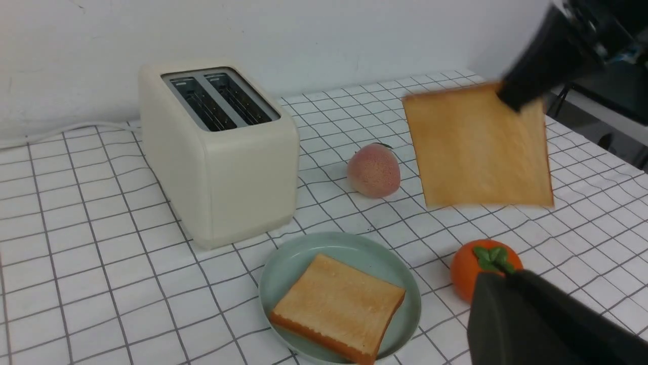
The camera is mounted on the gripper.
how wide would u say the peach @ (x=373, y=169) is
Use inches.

3.0

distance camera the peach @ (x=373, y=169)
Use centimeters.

64.0

